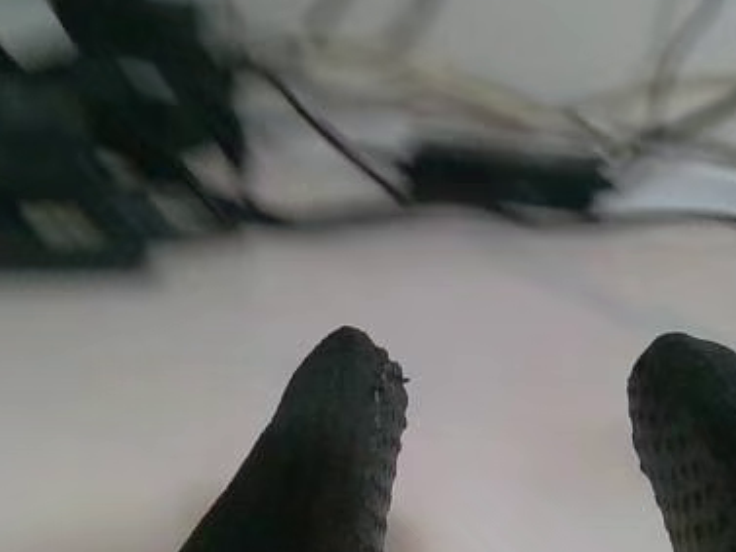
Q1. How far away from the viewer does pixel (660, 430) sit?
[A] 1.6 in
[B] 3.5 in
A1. B

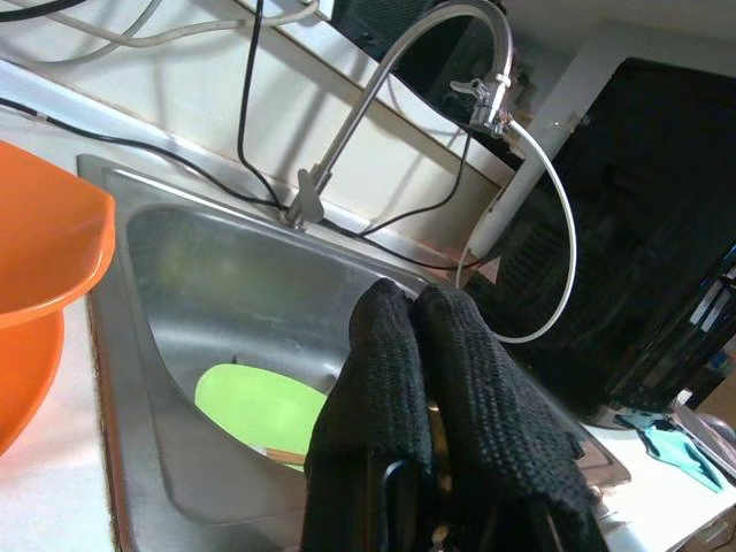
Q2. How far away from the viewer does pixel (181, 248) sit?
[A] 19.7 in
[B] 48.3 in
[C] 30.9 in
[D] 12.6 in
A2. A

